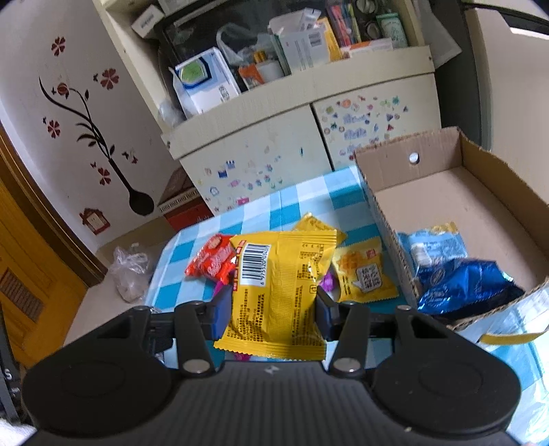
(1) What's the distance to the spot at (137, 202) from the camera position, in centimeters? Leave out the unit.
Solution: 105.5
(2) what depth is the cardboard box located at (480, 206) at
I need it in centimeters. Leave out the unit.
Solution: 25.5
(3) The spot at (142, 77) and the yellow snack packet located at (278, 295): which of them is farther from the lens?
Solution: spot at (142, 77)
(4) The spot at (272, 15) — depth, in centimeters? Leave out the unit.
Solution: 37.6
(5) Which is farther from the spot the photo was taken from, the spot at (229, 12) or the spot at (403, 401)?
Solution: spot at (229, 12)
(6) Checking: how far is the spot at (390, 371) from my camera right now, in centimeters? Leave out the unit.
Solution: 5.0
(7) camera to the spot at (119, 212) distance pls
I need it in centimeters. Leave out the unit.
Solution: 107.6
